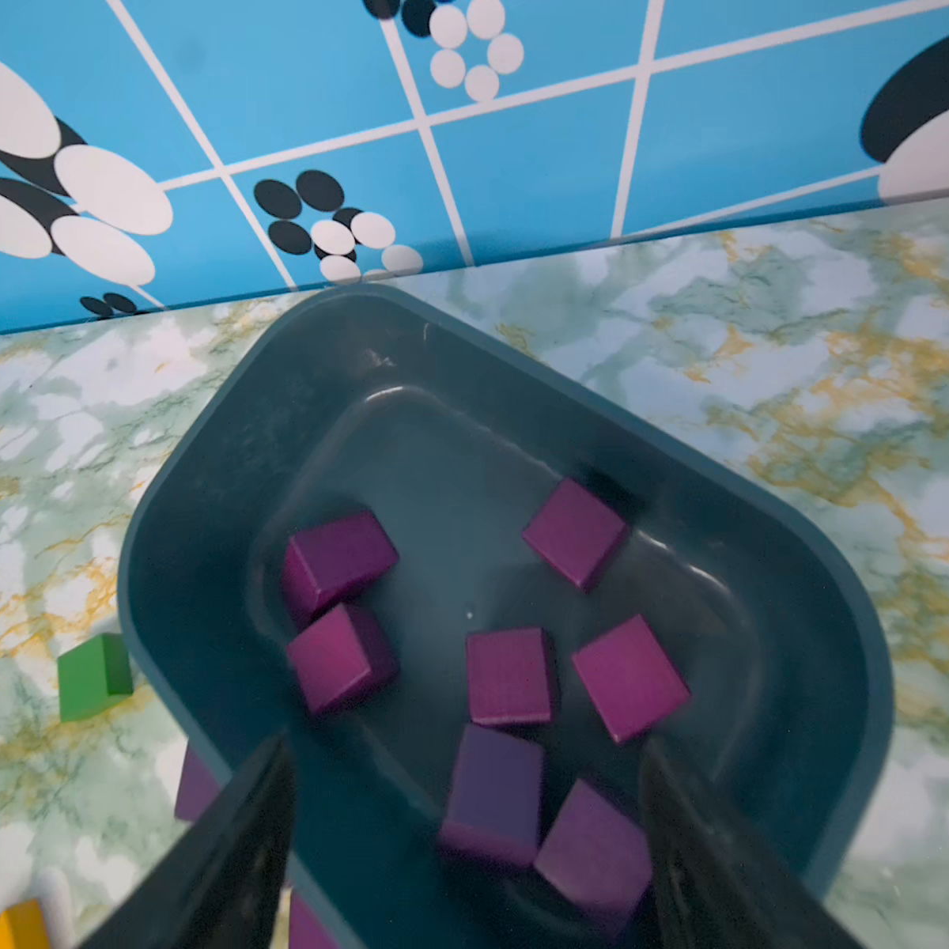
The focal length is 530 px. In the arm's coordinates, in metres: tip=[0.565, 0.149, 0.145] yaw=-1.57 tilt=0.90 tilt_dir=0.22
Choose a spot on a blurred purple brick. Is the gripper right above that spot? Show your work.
Blurred purple brick: at (491, 796)
Going straight down, the gripper lands at: (528, 741)
Gap right in the image ≈ -0.013 m
Gap up in the image ≈ -0.016 m
Image right, in the arm's axes = (cos(yaw), sin(yaw)) = (cos(-1.57), sin(-1.57)) = (0.001, -1.000)
Image up, in the arm's axes = (-sin(yaw), cos(yaw)) = (1.000, 0.001)
Move = gap right × image right + gap up × image up = -0.013 × (0.001, -1.000) + (-0.016) × (1.000, 0.001) = (-0.016, 0.013) m
Goal = tip + move = (0.565, 0.149) + (-0.016, 0.013) = (0.549, 0.162) m
Length of the move = √((-0.016)² + 0.013²) = 0.021 m
Lined up (within 0.02 m)? 0.021 ≥ 0.02, so no
